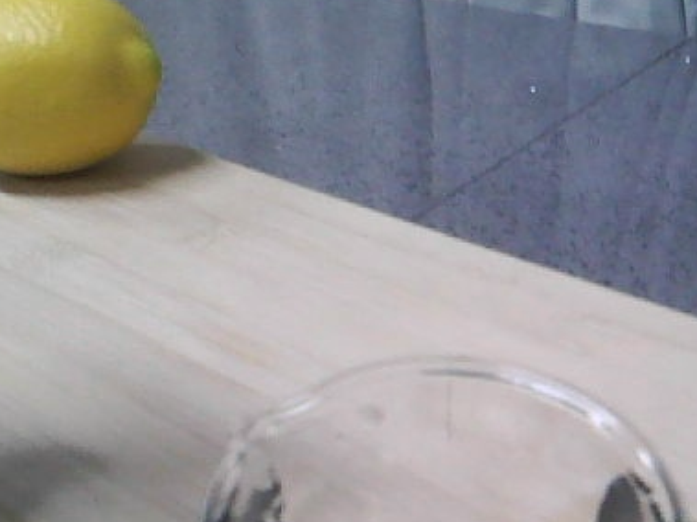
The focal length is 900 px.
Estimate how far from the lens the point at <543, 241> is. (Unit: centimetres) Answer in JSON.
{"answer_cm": 32.6}
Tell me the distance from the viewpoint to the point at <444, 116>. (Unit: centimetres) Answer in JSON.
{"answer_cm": 44.7}
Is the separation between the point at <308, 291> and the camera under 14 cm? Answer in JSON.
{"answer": false}
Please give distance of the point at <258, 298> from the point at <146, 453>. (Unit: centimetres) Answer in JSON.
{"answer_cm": 7.0}
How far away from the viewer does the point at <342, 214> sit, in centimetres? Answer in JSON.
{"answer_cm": 31.3}
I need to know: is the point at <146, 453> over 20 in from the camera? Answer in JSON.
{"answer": false}
